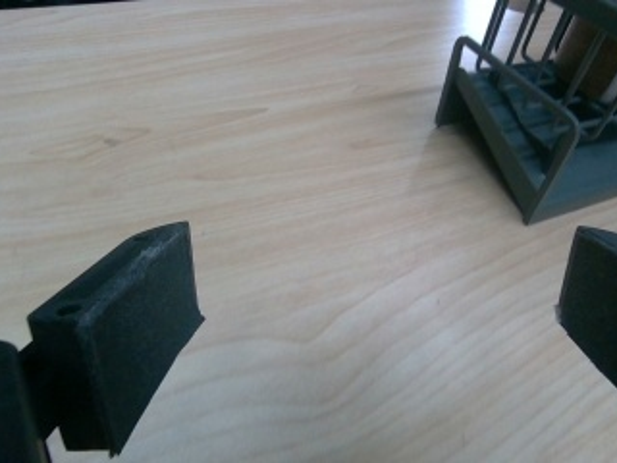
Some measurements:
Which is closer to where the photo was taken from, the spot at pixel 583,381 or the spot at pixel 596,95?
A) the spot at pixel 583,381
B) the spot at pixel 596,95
A)
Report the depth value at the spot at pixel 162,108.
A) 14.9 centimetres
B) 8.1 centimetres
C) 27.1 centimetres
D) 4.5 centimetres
C)
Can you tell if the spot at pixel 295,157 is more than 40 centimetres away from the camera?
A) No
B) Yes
A)
